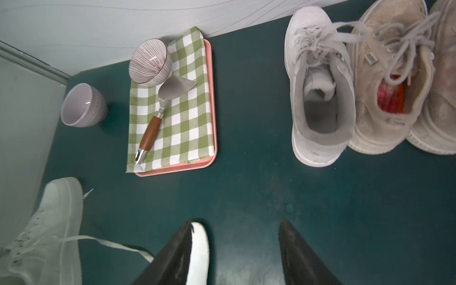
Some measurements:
does the tool need to go right to center on the shoe seen at [317, 58]
Write 1 for yes and 0 for no.
Answer: 1
How far does the tongue seen at [319, 80] lie from the point of view of this shot? (in meters) No need to be exact. Leave out the unit.
Answer: 0.21
How far is the fingertip position from the pink tray seen at [184, 166]? (in meters) No need to be exact. Leave out the unit.
Answer: 0.28
Must the jaws be moved left so they line up with the tongue seen at [319, 80]? Write 1 for yes and 0 for no.
Answer: 0
How far away from the viewer does the shoe seen at [317, 58] sit? (in meters) No need to be exact. Leave out the unit.
Answer: 0.21
